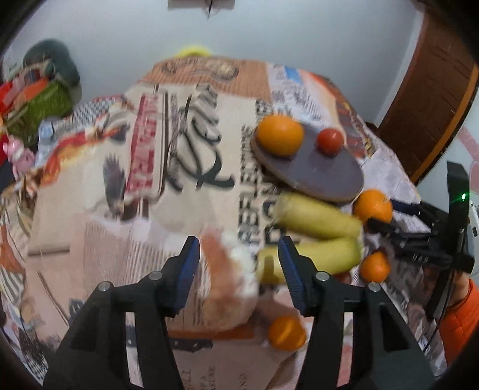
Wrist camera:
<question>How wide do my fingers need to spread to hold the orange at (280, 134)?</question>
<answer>65 mm wide.</answer>
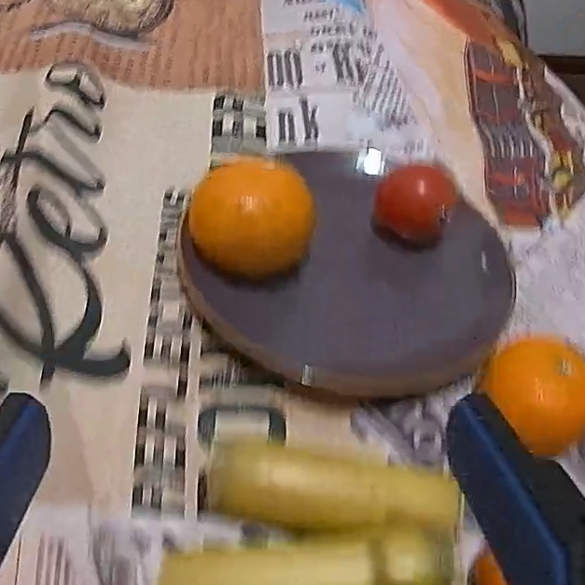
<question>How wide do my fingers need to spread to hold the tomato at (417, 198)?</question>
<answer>45 mm wide.</answer>
